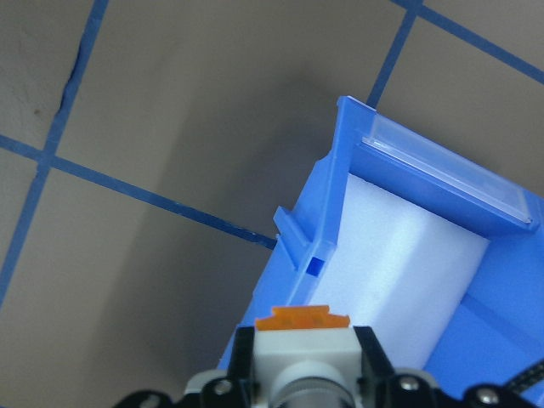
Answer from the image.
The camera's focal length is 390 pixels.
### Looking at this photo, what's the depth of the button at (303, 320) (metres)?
0.159

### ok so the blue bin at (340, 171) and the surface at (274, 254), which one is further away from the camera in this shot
surface at (274, 254)

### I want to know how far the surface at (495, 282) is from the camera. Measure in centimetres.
33.6

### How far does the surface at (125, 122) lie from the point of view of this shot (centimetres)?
32.6

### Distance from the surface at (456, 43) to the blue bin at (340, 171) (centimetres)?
19.6

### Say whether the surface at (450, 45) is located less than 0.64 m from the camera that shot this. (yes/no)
Yes.

